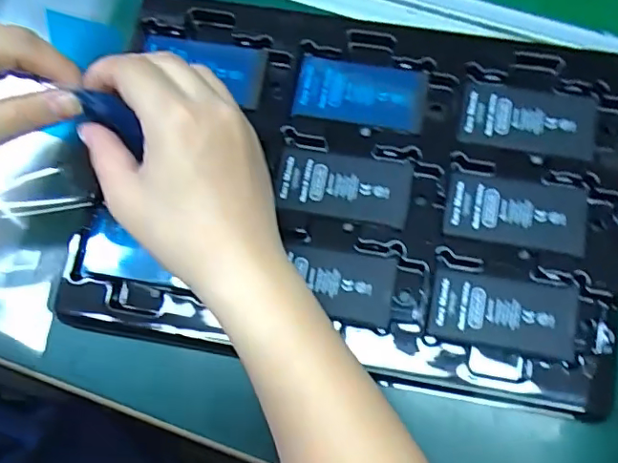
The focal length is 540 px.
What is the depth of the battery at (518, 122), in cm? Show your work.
Opposite edges: (462, 111), (595, 130)
True size ≈ 8.6 cm
Apparent size = √((595 - 462)² + (130 - 111)²) = 134 px
Depth = focal length · true size / apparent size = 540 · 8.6 / 134 = 34.7 cm
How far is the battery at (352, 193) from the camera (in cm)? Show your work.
Opposite edges: (277, 177), (409, 197)
True size ≈ 8.5 cm
Apparent size = √((409 - 277)² + (197 - 177)²) = 134 px
Depth = focal length · true size / apparent size = 540 · 8.5 / 134 = 34.3 cm
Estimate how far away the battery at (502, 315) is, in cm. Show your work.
Opposite edges: (430, 305), (577, 325)
True size ≈ 8.8 cm
Apparent size = √((577 - 430)² + (325 - 305)²) = 148 px
Depth = focal length · true size / apparent size = 540 · 8.8 / 148 = 32.1 cm
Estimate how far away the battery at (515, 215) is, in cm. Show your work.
Opposite edges: (447, 200), (586, 223)
True size ≈ 8.6 cm
Apparent size = √((586 - 447)² + (223 - 200)²) = 141 px
Depth = focal length · true size / apparent size = 540 · 8.6 / 141 = 32.9 cm
